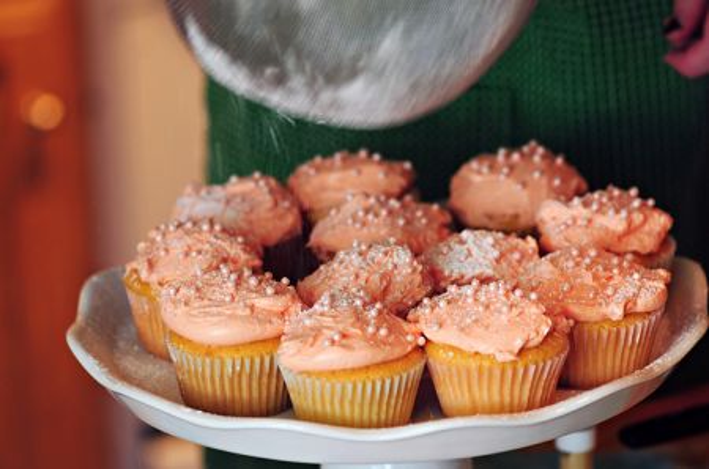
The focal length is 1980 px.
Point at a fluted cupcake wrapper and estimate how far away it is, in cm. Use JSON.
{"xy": [493, 384], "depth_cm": 93.2}
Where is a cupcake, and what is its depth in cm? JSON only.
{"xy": [490, 350], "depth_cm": 92.7}
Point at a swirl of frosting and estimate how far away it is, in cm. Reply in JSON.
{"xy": [594, 285], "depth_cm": 97.1}
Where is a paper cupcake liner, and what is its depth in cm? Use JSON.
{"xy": [356, 397], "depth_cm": 92.0}
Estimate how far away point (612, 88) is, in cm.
118.7
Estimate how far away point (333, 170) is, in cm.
113.8
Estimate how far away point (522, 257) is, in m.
1.018
